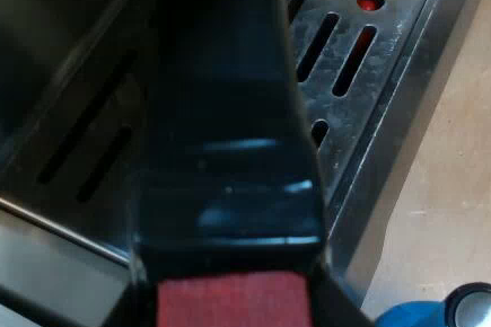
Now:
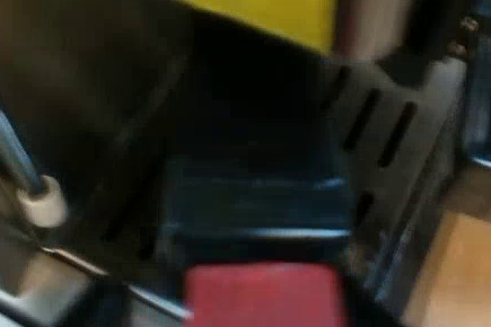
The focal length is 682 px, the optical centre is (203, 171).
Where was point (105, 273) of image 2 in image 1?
[43, 219]
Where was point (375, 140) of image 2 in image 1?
[331, 66]
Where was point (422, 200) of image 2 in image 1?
[381, 127]
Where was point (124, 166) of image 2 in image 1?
[62, 103]
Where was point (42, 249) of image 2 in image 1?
out of view
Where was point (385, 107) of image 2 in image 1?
[342, 30]
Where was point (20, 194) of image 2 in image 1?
out of view
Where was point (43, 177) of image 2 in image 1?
out of view
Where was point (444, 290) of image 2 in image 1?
[407, 222]
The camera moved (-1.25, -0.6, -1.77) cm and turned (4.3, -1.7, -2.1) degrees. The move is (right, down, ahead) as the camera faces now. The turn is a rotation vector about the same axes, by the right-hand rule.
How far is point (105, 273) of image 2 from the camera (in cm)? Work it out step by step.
In image 1: (43, 219)
Lens distortion: small
Corrected for the turn = (43, 219) rotated by (-4.3, 1.7, 2.1) degrees = (60, 265)
Shift in x = 60 - 105 = -45 px
Pixels from centre = 60 - 203 = -143 px
Depth = (focal length * move right - pixels from centre * move ahead) / shift = (682 * (-1.25) - (-143) * (-1.77)) / (-45) = (-852.5 - 253.11) / (-45) = -1105.61 / (-45) = 24.6 cm
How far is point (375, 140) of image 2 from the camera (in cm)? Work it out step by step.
In image 1: (331, 66)
Lens distortion: small
Corrected for the turn = (331, 66) rotated by (-4.3, 1.7, 2.1) degrees = (354, 123)
Shift in x = 354 - 375 = -21 px
Pixels from centre = 354 - 203 = 151 px
Depth = (focal length * move right - pixels from centre * move ahead) / shift = (682 * (-1.25) - 151 * (-1.77)) / (-21) = (-852.5 - (-267.27)) / (-21) = -585.23 / (-21) = 27.9 cm
